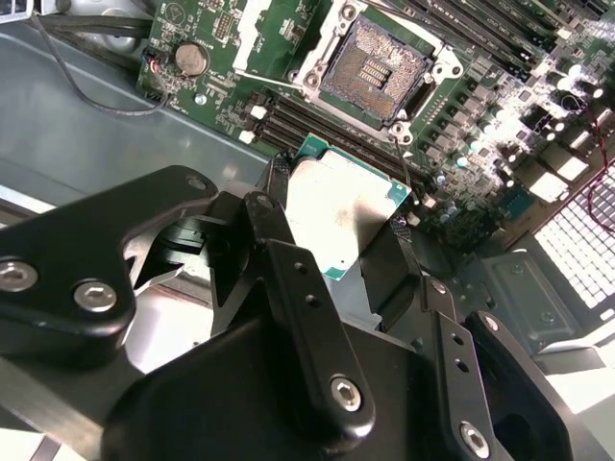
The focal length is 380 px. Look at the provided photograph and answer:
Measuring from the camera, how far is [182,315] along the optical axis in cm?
40.9

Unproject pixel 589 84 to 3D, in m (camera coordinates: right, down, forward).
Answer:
(0.192, -0.098, 0.255)

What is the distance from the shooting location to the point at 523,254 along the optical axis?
0.280 m

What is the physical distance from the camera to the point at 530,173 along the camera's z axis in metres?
0.280

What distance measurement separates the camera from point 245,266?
10.2 cm

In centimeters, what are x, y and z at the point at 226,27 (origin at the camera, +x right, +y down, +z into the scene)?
(-5.2, -13.0, 24.4)

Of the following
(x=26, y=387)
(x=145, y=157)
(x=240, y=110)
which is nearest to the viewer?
(x=26, y=387)

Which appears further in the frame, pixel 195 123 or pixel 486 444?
pixel 195 123

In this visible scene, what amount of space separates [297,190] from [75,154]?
0.550 feet

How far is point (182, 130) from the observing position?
0.880 ft

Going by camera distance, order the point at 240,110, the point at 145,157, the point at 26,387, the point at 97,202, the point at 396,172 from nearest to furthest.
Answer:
the point at 26,387, the point at 97,202, the point at 145,157, the point at 240,110, the point at 396,172

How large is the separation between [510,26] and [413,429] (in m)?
0.257

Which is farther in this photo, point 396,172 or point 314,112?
point 396,172

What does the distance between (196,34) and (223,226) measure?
0.194 metres

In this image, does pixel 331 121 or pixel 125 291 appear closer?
pixel 125 291

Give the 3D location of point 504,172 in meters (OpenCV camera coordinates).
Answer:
(0.156, -0.044, 0.296)

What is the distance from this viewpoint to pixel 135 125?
0.828 feet

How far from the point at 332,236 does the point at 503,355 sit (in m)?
0.072

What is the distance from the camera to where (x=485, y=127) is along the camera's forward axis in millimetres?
270

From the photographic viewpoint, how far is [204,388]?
0.062m

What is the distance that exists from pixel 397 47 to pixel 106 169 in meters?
0.202

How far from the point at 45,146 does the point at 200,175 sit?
7.10 inches

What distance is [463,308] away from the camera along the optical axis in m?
0.272
